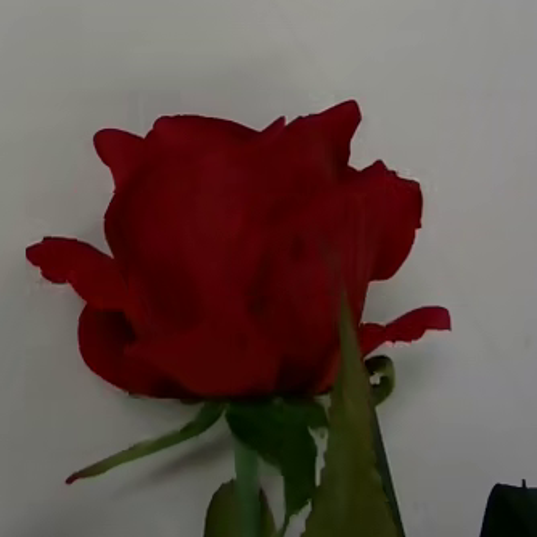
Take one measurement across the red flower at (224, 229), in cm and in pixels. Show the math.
True span ≈ 5.6 cm
Edges: (215, 119), (238, 396)
Span in pixels = √((238 - 215)² + (396 - 119)²) = 278 px
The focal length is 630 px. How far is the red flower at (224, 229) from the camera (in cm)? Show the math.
Depth = focal length · true span / span in pixels = 630 · 5.6 / 278 = 12.7 cm
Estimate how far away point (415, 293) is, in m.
0.19
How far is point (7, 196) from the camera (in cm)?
16.8
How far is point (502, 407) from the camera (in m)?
0.18
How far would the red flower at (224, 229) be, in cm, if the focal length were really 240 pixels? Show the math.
Depth = focal length · true span / span in pixels = 240 · 5.6 / 278 = 4.8 cm
